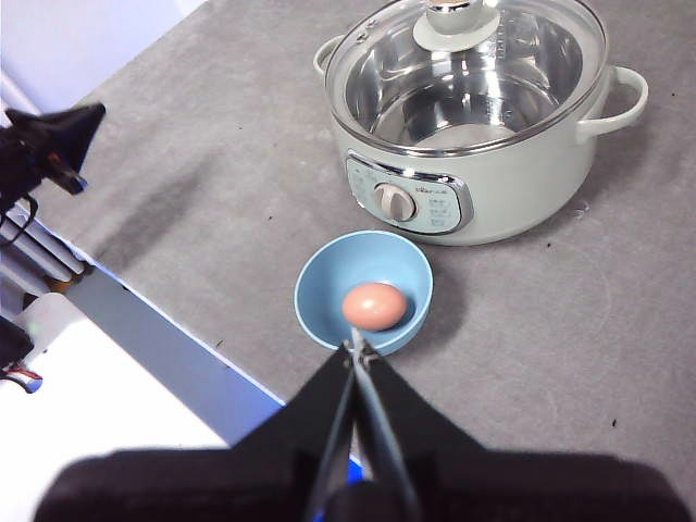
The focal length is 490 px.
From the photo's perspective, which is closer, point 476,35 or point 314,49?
point 476,35

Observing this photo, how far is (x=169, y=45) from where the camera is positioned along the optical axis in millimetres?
843

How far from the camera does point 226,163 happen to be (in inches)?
24.83

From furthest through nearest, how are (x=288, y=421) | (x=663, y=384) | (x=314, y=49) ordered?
(x=314, y=49), (x=663, y=384), (x=288, y=421)

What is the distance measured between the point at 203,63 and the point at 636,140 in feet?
2.05

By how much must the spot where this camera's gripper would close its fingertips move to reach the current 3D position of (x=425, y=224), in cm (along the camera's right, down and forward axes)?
(6.0, -5.6, 29.3)

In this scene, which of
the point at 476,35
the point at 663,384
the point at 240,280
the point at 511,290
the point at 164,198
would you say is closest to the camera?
the point at 663,384

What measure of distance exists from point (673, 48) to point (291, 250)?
1.626ft

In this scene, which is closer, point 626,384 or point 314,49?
point 626,384

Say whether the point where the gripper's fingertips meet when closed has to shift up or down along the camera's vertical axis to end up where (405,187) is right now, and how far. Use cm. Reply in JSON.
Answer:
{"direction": "up", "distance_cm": 8.5}

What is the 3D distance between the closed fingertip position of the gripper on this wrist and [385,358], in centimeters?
30.7

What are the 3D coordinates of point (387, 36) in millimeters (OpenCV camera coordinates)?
(30, -214, 472)

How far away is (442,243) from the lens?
464 millimetres

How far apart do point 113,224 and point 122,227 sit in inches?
0.66

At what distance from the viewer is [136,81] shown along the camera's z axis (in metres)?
0.80

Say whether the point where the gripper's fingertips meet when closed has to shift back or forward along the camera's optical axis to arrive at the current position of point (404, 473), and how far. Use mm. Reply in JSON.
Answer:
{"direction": "back", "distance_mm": 59}

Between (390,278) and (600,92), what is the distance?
23.0 cm

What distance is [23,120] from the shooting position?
46.8cm

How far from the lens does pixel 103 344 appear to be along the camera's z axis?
0.56 metres

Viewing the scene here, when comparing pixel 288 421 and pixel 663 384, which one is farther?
pixel 663 384

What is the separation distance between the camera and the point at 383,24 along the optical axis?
0.47m

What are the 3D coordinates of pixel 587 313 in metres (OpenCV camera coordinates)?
(0.194, 0.046, 0.414)

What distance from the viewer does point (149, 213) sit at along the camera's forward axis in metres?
0.61

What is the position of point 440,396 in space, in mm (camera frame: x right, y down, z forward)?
(69, 113, 403)

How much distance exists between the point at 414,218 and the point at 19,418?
456 mm

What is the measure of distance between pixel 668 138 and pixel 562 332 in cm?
24.6

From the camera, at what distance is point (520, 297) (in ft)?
1.43
